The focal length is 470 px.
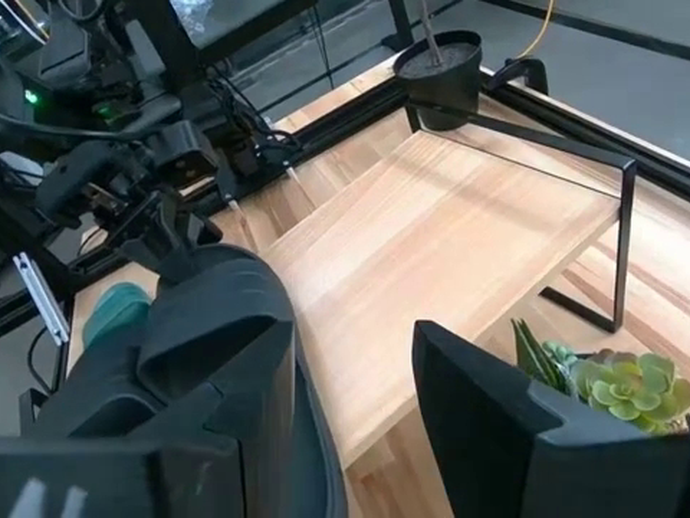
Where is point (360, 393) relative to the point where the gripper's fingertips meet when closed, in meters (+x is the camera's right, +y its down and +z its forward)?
(0.005, 0.062, 0.174)

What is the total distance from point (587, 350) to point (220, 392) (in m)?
0.414

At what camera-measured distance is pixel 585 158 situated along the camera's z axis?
0.334m

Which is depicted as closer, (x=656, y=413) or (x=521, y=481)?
(x=521, y=481)

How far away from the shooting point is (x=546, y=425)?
63 mm

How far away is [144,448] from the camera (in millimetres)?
34

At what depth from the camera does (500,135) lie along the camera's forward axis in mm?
403

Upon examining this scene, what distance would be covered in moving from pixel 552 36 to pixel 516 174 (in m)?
2.656

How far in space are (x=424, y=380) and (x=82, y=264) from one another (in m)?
0.828

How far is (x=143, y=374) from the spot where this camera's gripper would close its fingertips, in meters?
0.211

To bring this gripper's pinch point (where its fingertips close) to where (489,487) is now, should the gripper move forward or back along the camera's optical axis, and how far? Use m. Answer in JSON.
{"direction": "back", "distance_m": 0.038}

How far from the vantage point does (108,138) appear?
1.048 feet

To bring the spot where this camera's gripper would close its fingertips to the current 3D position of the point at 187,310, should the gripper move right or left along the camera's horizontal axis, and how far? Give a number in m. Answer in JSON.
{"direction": "left", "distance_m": 0.108}

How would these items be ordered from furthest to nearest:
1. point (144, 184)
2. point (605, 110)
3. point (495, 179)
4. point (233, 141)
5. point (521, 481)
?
1. point (605, 110)
2. point (233, 141)
3. point (495, 179)
4. point (144, 184)
5. point (521, 481)

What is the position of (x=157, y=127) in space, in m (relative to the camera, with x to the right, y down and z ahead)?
(-0.140, -0.098, 0.339)

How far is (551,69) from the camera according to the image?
7.730ft

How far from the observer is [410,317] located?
30.9cm

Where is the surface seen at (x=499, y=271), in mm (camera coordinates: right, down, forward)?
(100, 8, 310)

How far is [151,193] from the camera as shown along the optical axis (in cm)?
33.3

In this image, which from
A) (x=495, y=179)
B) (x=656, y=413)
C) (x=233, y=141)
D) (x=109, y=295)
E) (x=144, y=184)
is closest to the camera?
(x=656, y=413)

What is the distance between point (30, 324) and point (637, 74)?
7.970ft

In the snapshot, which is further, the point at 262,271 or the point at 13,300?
the point at 13,300

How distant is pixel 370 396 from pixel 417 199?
0.174 m

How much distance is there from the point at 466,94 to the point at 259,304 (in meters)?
0.507

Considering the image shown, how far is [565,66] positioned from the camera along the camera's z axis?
2.334 meters

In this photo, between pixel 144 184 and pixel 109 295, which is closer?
pixel 144 184

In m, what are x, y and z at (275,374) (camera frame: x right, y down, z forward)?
(-0.012, 0.019, 0.076)
